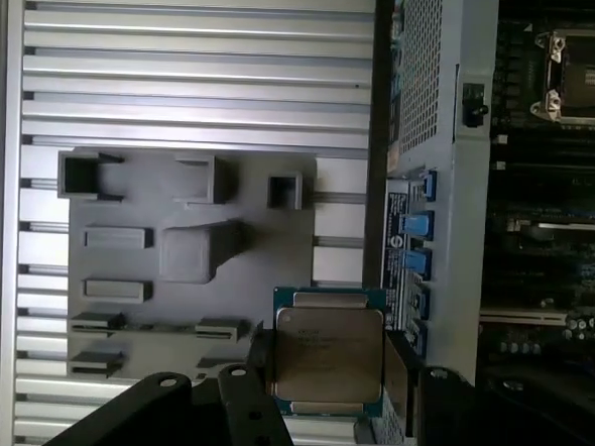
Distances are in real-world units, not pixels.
How much is the distance from point (x=105, y=141) to point (x=160, y=87)?
=> 7.0 centimeters
quick q: point (x=160, y=87) farther from cam than point (x=460, y=36)?
=> Yes
Going by depth from the camera, is point (x=310, y=357) the nearer one relative to point (x=105, y=141)?
=> Yes
Guess how far point (x=568, y=290) is from the lens.
=> 32.9 centimeters
how far is it point (x=460, y=36) to point (x=310, y=357)
=> 15.4 centimeters
How far is point (x=233, y=416) from where the picture was taken?
=> 8.8 centimeters
